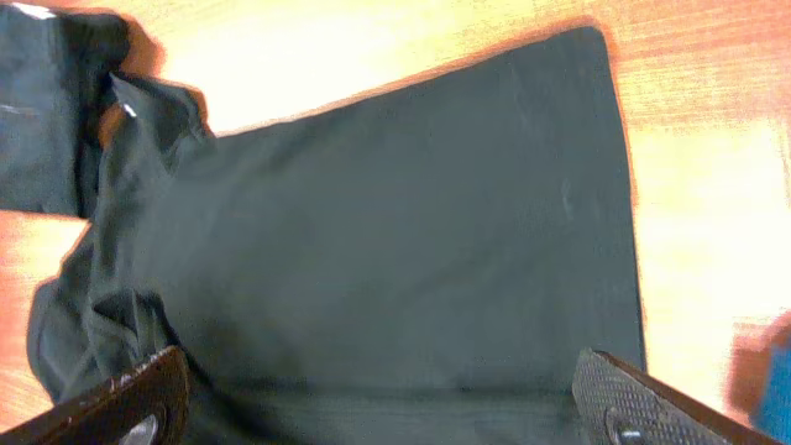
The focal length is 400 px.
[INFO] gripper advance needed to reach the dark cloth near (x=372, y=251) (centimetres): 21.6
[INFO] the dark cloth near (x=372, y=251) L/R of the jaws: left
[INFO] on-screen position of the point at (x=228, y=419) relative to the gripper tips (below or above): below
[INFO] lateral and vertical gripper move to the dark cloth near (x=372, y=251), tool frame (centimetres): left: 1.7, down: 8.7
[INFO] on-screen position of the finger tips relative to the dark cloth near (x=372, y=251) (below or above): below
